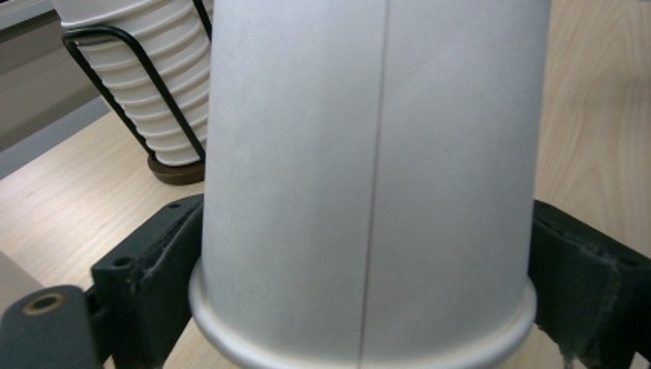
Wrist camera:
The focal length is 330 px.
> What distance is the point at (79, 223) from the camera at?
about 11.1 in
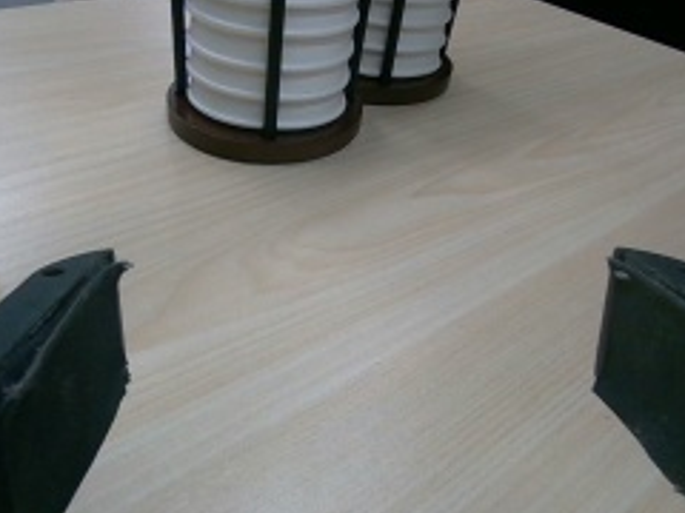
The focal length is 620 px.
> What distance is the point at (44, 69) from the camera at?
about 13.9 in
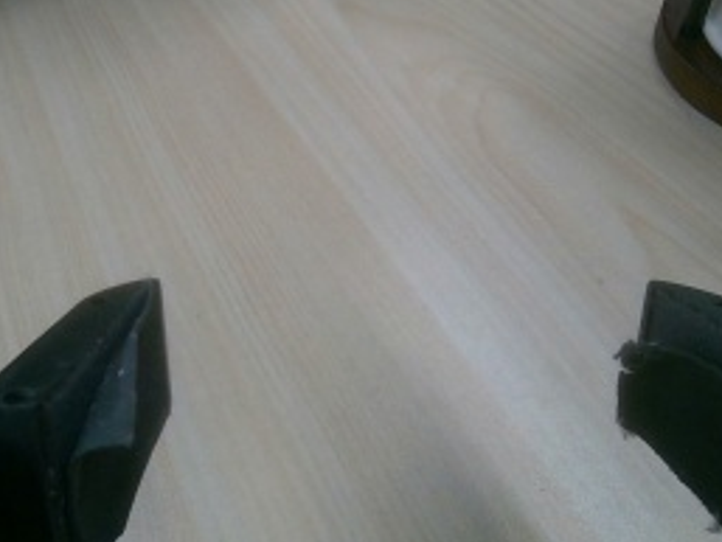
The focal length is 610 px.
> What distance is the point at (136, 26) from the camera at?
about 10.7 in
